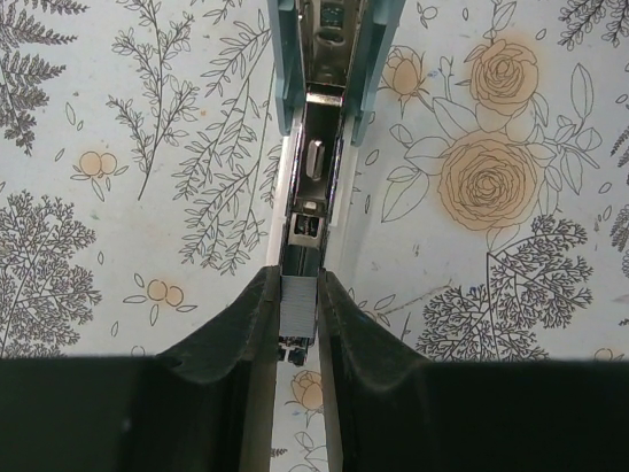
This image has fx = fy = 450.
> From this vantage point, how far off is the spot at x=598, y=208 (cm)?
18 cm, roughly.
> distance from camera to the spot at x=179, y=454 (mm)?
It's 40 mm away.
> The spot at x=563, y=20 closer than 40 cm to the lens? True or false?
True.
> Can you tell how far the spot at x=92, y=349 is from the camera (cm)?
Approximately 20 cm.
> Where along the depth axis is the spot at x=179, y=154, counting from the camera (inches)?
Looks like 7 in.
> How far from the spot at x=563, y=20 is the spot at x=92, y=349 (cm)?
Around 24 cm.
